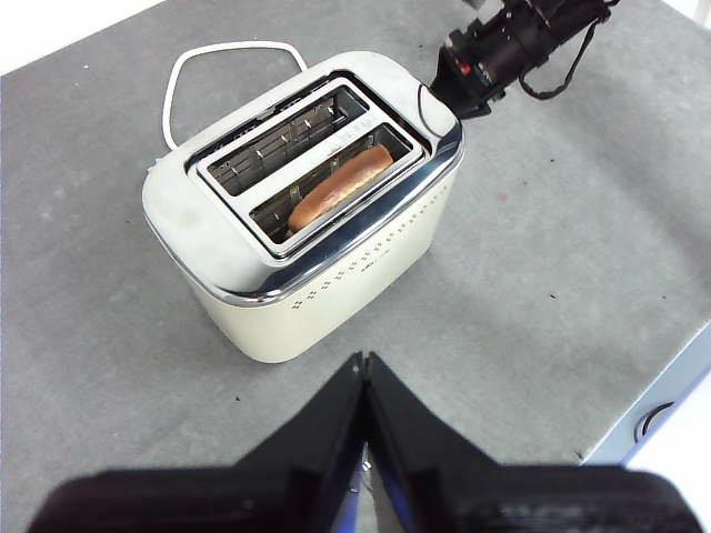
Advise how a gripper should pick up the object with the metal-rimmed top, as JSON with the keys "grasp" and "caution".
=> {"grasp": "Grip the outer body firmly across its narrower width, keeping it upright", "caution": "Keep the fingers out of the slots, avoid snagging the cord, and make sure it is unplugged and cool first"}
is point <193, 72> behind the toaster seen at <323, 279> depth-wise
Write 1 for yes and 0 for no.
=> 1
what depth is point <476, 240> at
Round it. Tell me briefly.
=> Roughly 58 centimeters.
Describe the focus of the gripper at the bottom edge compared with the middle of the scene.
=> The gripper is blurrier.
Let me know the depth of point <194, 188>. Round it. Answer in a sentence.
=> Its depth is about 37 centimeters.
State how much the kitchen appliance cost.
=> Can't tell from the photo.
